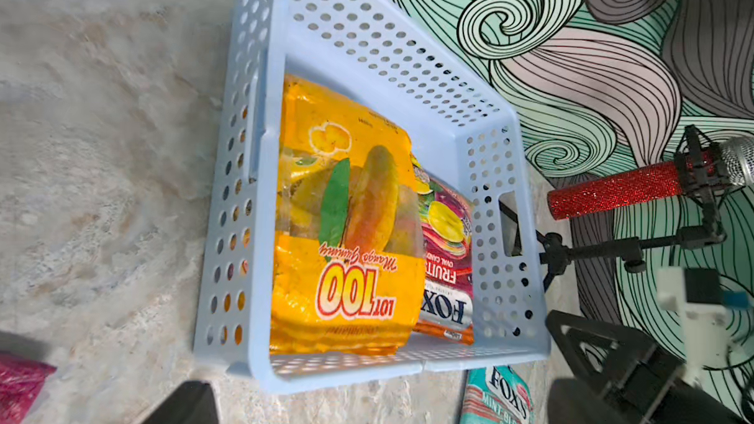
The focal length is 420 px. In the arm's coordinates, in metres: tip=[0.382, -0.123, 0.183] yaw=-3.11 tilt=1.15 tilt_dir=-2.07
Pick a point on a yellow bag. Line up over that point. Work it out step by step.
Yellow bag: at (348, 279)
Spot straight below the gripper: (103, 385)
Error right in the image: about 0.106 m
Error up in the image: about 0.056 m
Image right, in the arm's axes = (cos(yaw), sin(yaw)) = (cos(-3.11), sin(-3.11)) = (-1.000, -0.032)
Image up, in the arm's axes = (-sin(yaw), cos(yaw)) = (0.032, -1.000)
Move = error right * image right + error up * image up = 0.106 * (-1.000, -0.032) + 0.056 * (0.032, -1.000) = (-0.104, -0.059) m
New position = tip + move = (0.382, -0.123) + (-0.104, -0.059) = (0.278, -0.182) m
Distance to move = sqrt((-0.104)^2 + (-0.059)^2) = 0.120 m
Lined up to begin with (within 0.02 m)? 0.120 >= 0.02, so no
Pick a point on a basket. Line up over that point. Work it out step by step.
Basket: at (315, 25)
Spot straight below the gripper: (103, 385)
Error right in the image: about 0.093 m
Error up in the image: about 0.262 m
Image right, in the arm's axes = (cos(yaw), sin(yaw)) = (cos(-3.11), sin(-3.11)) = (-1.000, -0.032)
Image up, in the arm's axes = (-sin(yaw), cos(yaw)) = (0.032, -1.000)
Move = error right * image right + error up * image up = 0.093 * (-1.000, -0.032) + 0.262 * (0.032, -1.000) = (-0.085, -0.265) m
New position = tip + move = (0.382, -0.123) + (-0.085, -0.265) = (0.297, -0.388) m
Distance to move = sqrt((-0.085)^2 + (-0.265)^2) = 0.278 m
Lined up to begin with (within 0.02 m)? 0.278 >= 0.02, so no
